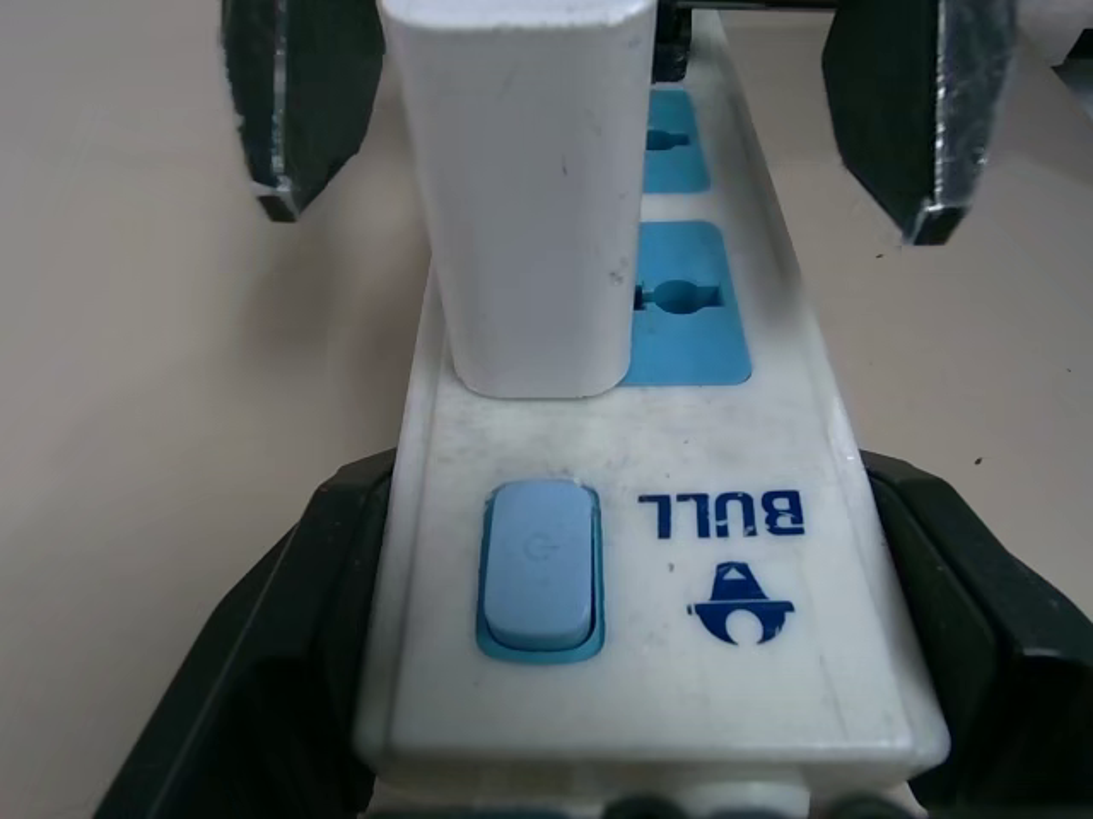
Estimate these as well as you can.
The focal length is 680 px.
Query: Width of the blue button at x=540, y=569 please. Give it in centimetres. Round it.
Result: I'd put it at 1 centimetre.
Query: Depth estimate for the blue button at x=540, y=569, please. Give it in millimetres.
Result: Roughly 69 millimetres from the viewpoint.
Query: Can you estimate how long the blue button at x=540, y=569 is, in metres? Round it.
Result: around 0.02 metres
